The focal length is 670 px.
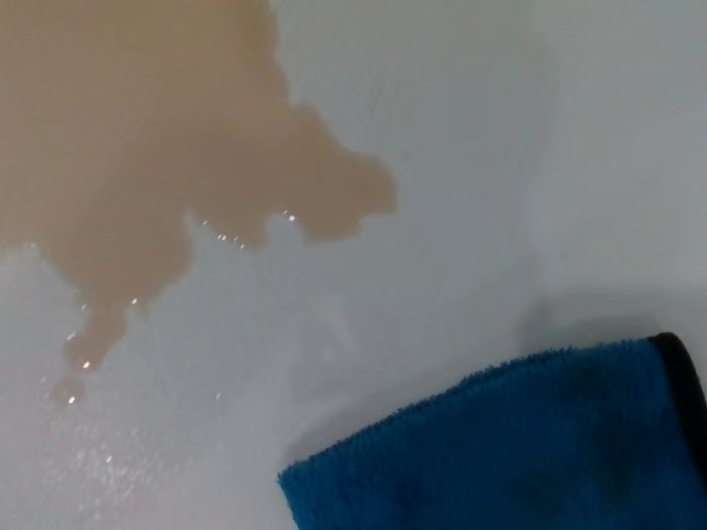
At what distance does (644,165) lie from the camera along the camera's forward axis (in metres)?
0.215

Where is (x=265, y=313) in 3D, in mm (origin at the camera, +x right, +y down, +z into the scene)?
(-29, 14, 207)

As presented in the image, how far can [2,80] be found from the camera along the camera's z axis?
20.7 cm

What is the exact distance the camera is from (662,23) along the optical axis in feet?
0.716

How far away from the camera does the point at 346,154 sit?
209 millimetres

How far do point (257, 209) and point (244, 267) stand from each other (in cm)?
1.9

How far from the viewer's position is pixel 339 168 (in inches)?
8.24

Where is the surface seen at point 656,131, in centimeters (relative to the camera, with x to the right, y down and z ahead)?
(9.5, -4.3, 21.6)

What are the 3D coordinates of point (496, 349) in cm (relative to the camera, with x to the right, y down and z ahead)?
(4.2, 2.6, 21.0)

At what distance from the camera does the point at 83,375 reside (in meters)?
0.203

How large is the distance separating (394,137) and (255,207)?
0.049m

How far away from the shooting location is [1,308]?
0.668 ft

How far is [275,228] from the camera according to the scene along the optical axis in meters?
0.208

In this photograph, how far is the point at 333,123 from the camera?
0.688 feet
